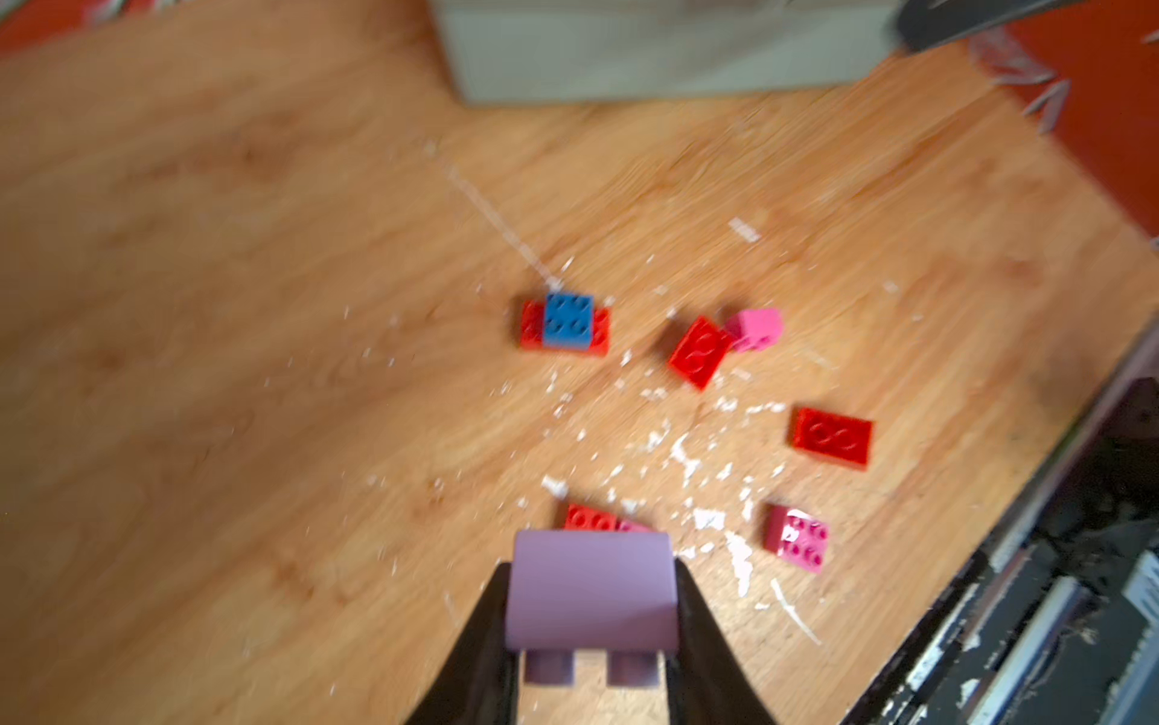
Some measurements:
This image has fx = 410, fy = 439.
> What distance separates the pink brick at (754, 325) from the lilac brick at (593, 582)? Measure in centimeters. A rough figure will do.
26 centimeters
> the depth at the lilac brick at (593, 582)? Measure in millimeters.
79 millimeters
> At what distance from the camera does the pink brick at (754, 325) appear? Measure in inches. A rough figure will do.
12 inches
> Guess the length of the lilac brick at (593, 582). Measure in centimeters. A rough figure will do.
3 centimeters
